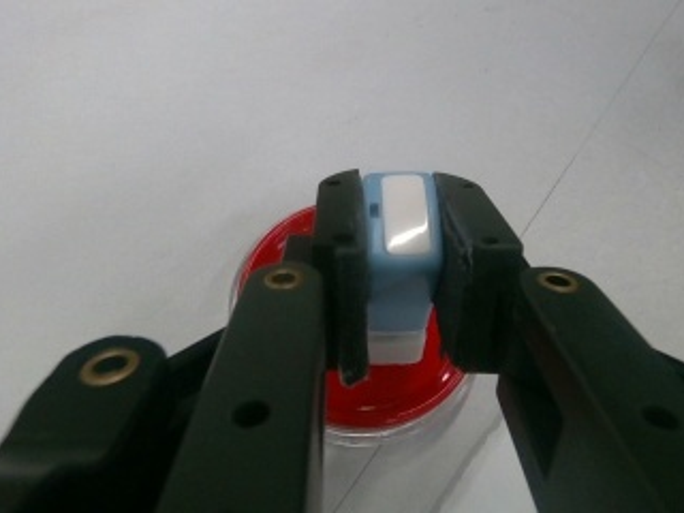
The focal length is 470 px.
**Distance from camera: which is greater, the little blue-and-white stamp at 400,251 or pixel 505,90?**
pixel 505,90

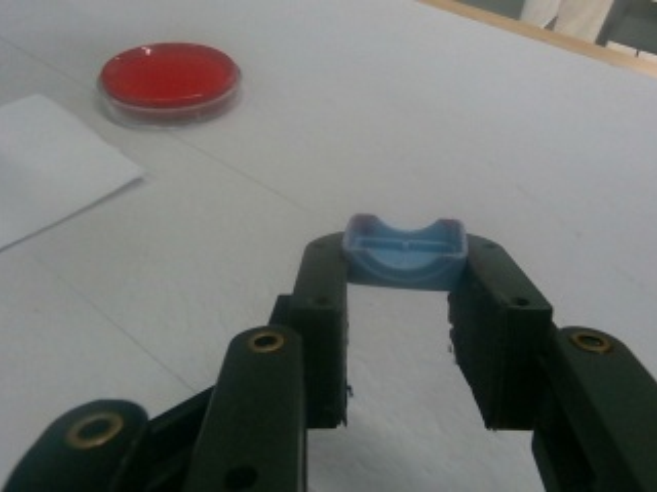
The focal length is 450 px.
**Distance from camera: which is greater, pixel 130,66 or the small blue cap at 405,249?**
pixel 130,66

